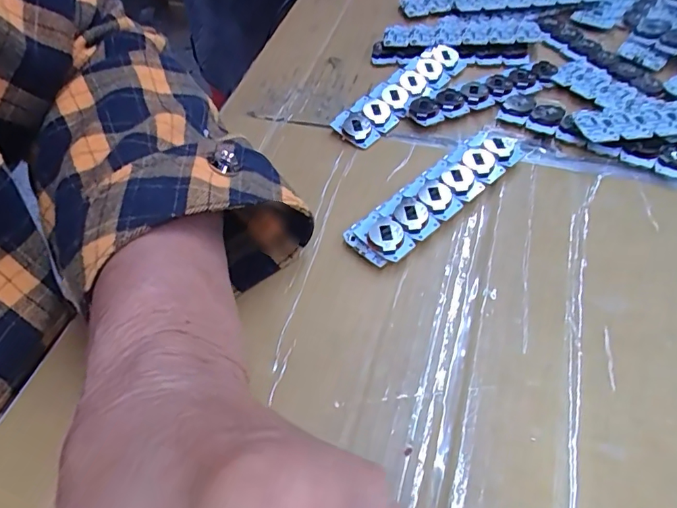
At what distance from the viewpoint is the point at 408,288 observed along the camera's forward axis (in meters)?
0.236

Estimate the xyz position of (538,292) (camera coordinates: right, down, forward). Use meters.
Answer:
(0.092, 0.018, 0.226)

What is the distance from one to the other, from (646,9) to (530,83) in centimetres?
13.1

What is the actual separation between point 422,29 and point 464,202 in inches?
6.43

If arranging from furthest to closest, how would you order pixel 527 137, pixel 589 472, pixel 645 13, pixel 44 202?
pixel 645 13 → pixel 527 137 → pixel 44 202 → pixel 589 472

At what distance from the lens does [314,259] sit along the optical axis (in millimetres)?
253

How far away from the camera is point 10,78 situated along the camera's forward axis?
21.6cm

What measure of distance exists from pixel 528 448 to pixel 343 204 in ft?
0.502

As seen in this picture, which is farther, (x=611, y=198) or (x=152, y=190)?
(x=611, y=198)

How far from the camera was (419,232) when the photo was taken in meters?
0.244

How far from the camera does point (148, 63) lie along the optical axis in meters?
0.258

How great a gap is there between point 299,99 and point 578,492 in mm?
272

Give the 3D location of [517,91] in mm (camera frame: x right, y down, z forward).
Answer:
(115, -104, 316)

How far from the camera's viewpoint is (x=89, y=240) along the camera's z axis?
18.1 cm

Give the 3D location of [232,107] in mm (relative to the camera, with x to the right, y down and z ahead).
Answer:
(-72, -99, 334)

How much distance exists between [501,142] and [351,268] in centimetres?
11.7

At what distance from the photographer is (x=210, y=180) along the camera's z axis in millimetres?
201

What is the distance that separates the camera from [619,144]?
0.271m

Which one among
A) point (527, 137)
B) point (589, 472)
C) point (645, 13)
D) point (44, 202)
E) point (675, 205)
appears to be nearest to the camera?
point (589, 472)

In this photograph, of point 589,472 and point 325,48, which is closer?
point 589,472

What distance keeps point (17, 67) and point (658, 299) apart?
304mm

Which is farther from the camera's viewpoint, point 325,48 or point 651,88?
point 325,48

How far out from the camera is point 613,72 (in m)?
0.318
